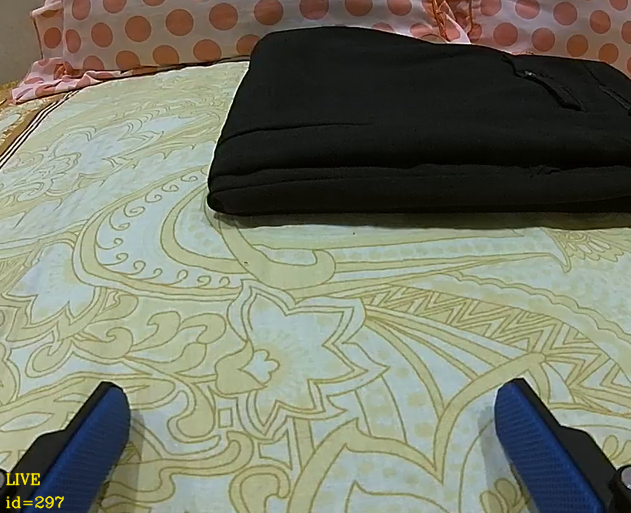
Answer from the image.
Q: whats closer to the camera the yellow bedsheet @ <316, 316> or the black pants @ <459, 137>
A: yellow bedsheet
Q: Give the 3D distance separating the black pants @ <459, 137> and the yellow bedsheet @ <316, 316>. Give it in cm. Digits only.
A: 10.5
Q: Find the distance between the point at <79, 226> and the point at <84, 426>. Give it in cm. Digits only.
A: 12.9
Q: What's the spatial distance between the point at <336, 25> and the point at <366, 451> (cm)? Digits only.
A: 39.9
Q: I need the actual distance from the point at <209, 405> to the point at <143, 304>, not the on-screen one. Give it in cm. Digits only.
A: 5.1
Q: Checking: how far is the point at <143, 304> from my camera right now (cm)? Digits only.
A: 14.9
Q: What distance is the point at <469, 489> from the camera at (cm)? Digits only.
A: 9.6
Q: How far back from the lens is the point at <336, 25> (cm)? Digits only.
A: 39.2
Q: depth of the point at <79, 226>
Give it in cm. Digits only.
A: 18.8
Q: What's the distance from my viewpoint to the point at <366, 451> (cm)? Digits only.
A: 10.7
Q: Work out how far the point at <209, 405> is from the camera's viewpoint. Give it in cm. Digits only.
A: 11.8
